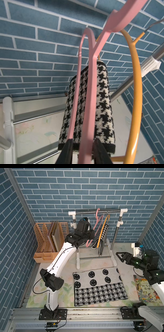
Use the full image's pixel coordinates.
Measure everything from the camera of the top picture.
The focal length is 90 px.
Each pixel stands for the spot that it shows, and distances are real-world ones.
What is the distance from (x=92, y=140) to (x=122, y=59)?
48.6cm

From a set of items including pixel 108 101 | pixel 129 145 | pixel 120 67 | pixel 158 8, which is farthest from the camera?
pixel 120 67

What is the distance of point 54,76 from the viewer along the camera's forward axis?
1.411 feet

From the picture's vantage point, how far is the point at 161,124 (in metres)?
0.529

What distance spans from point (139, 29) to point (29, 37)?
400mm

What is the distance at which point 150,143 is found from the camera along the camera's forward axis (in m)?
0.581

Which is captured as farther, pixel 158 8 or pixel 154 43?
pixel 154 43

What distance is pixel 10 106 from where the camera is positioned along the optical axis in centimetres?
39.9

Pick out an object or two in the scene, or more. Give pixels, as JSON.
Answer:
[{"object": "orange hanger", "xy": [138, 92]}, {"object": "pink hanger", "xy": [89, 99]}]

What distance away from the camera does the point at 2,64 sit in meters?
0.306

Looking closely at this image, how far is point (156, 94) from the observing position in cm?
54.5

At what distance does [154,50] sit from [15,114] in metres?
0.757

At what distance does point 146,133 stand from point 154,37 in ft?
1.862

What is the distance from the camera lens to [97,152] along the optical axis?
2.55 inches

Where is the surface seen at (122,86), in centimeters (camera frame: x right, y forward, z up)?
(13.4, 30.0, -1.5)

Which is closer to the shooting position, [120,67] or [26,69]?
[26,69]

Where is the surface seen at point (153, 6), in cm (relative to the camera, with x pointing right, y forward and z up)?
(23.6, 30.4, 23.3)

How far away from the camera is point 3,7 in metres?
0.208
